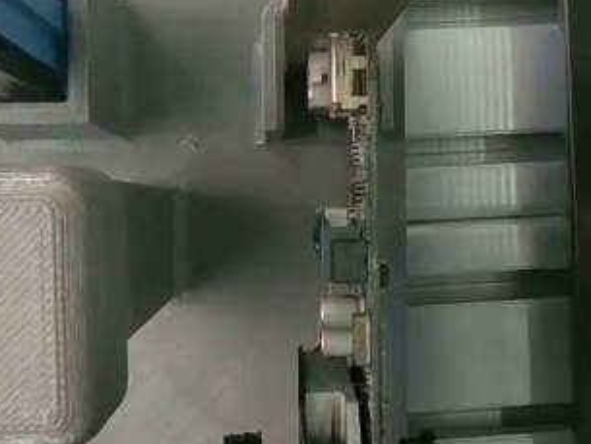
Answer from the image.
<question>Please compute the straight-line distance between the surface at (248, 88) and the gpu near (343, 274).</question>
<answer>Best guess: 9.1 cm.</answer>
<question>What's the depth to the gpu near (343, 274)?</question>
<answer>The depth is 14.0 cm.</answer>
<question>Estimate depth: the surface at (469, 16).</question>
<answer>Roughly 22.0 cm from the viewpoint.</answer>
<question>Is distance camera to the surface at (334, 161) smaller than 30 cm?</question>
<answer>yes</answer>
<question>Can you tell how far the surface at (248, 88) is from the camera?</question>
<answer>Its depth is about 21.4 cm.</answer>
<question>Now find how far the surface at (227, 429) is from the surface at (334, 161).</question>
<answer>It's about 8.2 cm.</answer>
<question>How far apart are the surface at (582, 4) and the surface at (469, 16) in real space, point to point?</question>
<answer>The distance is about 3.1 cm.</answer>
